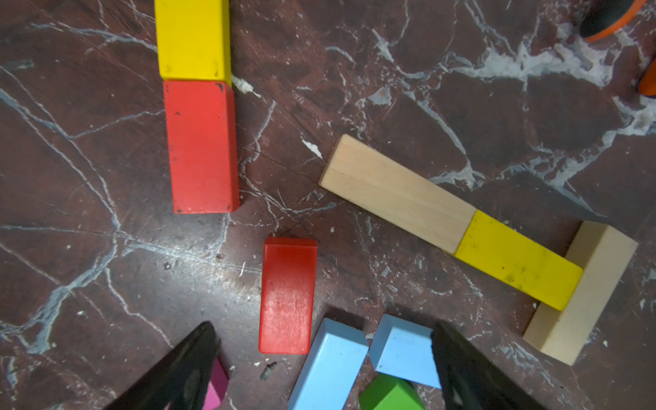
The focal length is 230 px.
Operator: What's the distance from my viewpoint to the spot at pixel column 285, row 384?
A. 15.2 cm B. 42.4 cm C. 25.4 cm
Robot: A
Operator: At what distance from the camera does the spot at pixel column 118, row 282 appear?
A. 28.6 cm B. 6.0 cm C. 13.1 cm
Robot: C
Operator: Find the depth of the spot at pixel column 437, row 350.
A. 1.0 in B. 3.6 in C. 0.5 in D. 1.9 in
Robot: B
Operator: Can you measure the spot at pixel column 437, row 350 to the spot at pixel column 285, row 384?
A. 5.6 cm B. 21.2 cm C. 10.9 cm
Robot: C
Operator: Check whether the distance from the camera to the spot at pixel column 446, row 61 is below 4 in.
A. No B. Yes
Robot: A
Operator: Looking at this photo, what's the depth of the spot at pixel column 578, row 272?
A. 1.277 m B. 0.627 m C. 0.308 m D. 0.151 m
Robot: D
